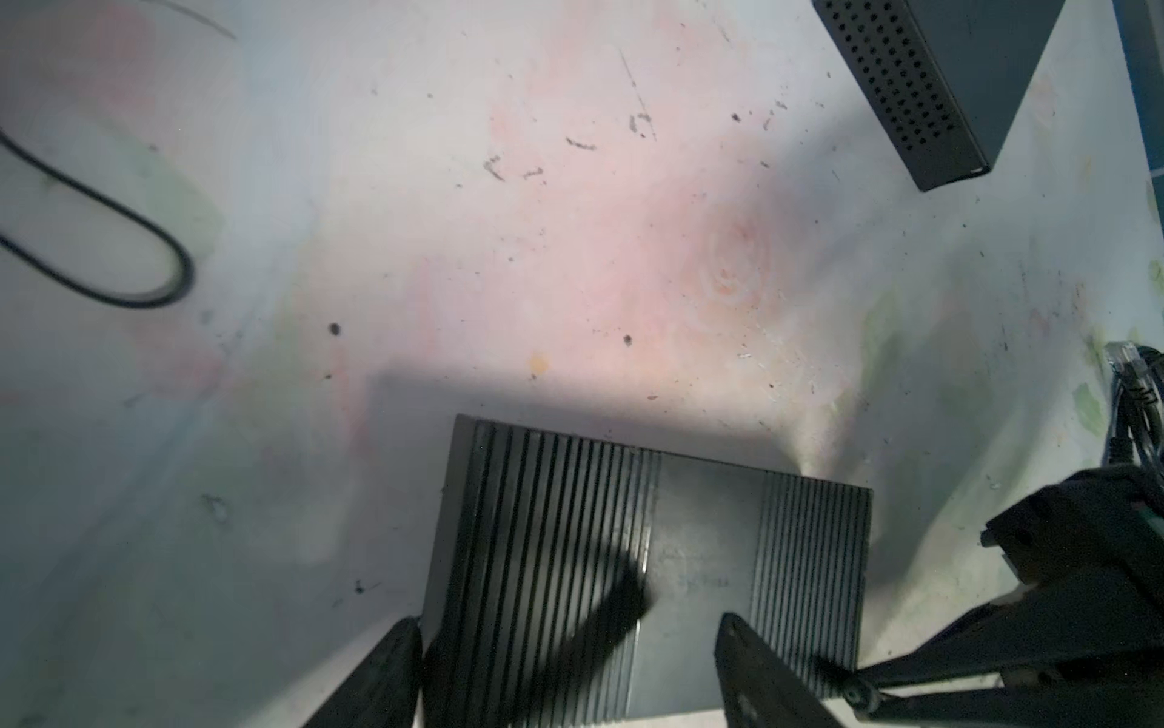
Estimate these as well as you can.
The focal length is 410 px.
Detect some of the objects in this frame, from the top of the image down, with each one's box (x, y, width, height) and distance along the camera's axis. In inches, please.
black perforated metal box: [814, 0, 249, 191], 6.6 in
black cable: [0, 128, 195, 181], 3.6 in
black ridged metal box: [423, 416, 448, 312], 3.8 in

